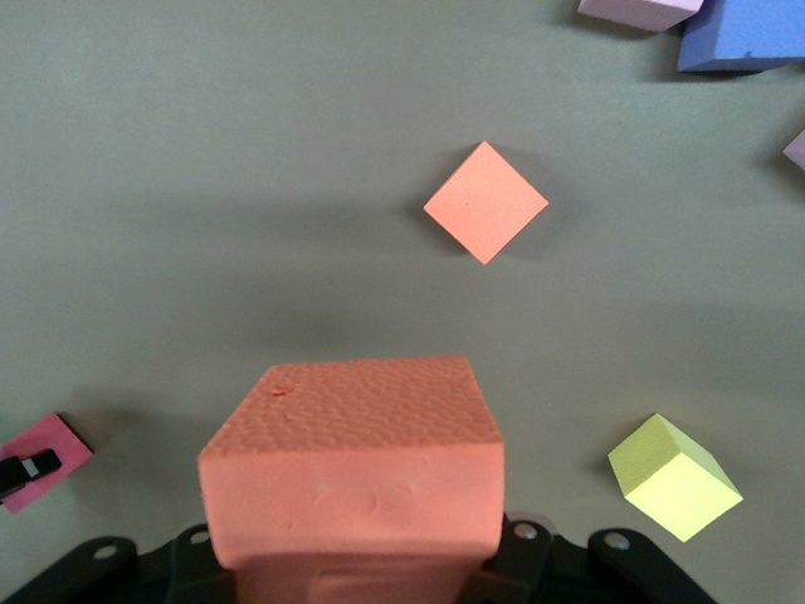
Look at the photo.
### If objects were handed over in order from the top of the image to the bottom, which of the purple block at x=655, y=19 or the pink block at x=484, y=204 would be handed over first?
the purple block

### A box must be placed so both the purple block at x=655, y=19 and the pink block at x=484, y=204 are to its left in the image. Which one should it sit just beside, the purple block at x=655, y=19 or the pink block at x=484, y=204?
the purple block

### If a gripper meant to grasp the rightmost of the orange block at x=354, y=472 or the purple block at x=655, y=19 in the image slipped onto the other one, which did it end up grasping?
the orange block

### In this photo, which way should my eyes move to go from the pink block at x=484, y=204 to the orange block at x=354, y=472, right or left?
left

### Would the pink block at x=484, y=204 need a longer hook than the orange block at x=354, y=472 to pull it in to the camera?
yes

